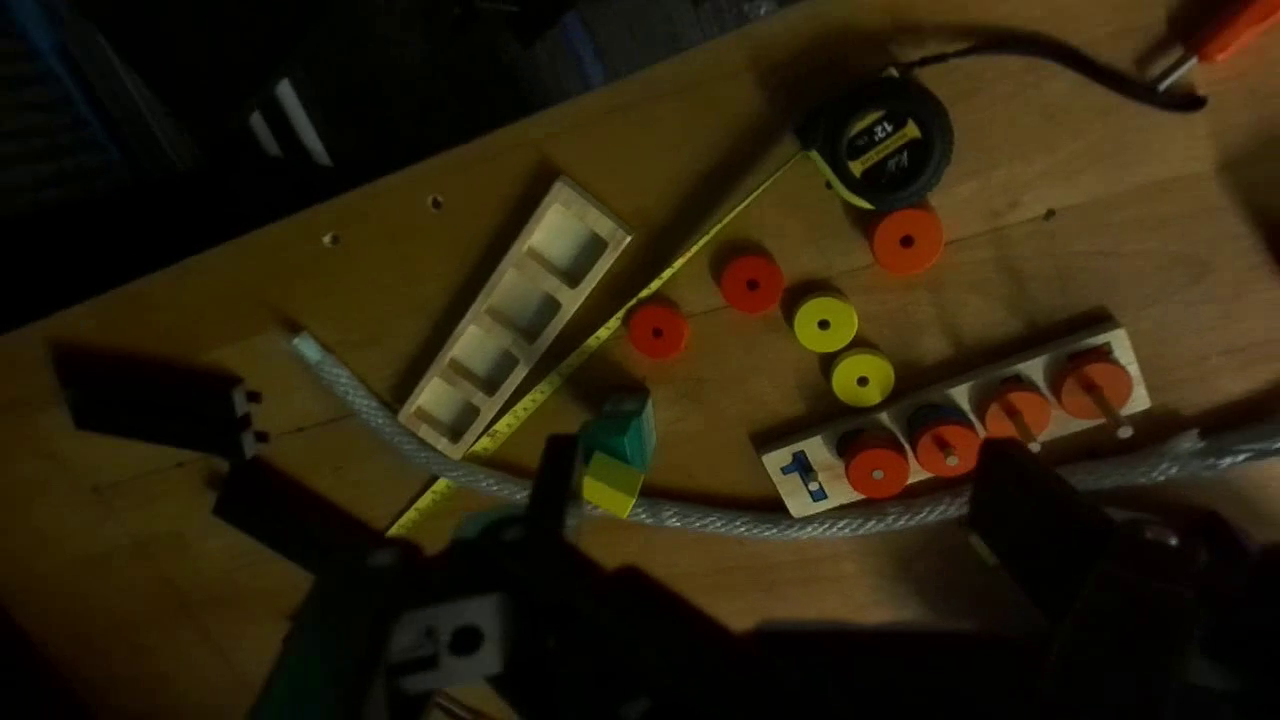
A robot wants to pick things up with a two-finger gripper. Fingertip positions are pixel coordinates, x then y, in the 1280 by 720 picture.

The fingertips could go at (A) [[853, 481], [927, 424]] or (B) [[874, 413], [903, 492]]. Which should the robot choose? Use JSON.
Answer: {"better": "B", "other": "blocked"}

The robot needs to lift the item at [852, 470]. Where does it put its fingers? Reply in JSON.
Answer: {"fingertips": [[867, 511], [883, 399]]}

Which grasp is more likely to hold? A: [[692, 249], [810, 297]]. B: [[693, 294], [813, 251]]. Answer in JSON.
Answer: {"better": "B", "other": "blocked"}

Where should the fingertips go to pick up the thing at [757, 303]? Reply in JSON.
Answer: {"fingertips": [[709, 284], [800, 275]]}

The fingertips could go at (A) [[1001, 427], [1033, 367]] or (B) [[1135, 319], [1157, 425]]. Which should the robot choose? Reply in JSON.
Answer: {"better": "A", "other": "misses"}

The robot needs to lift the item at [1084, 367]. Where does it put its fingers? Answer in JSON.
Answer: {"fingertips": [[994, 355], [1019, 454]]}

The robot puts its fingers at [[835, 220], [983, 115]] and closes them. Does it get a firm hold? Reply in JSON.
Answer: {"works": true}

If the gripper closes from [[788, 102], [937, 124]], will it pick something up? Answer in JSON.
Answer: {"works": false, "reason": "finger_hits_object"}

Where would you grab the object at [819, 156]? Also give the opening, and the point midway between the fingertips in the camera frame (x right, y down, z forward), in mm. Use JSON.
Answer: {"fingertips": [[831, 209], [972, 121]], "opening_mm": 80, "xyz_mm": [134, -104, 387]}

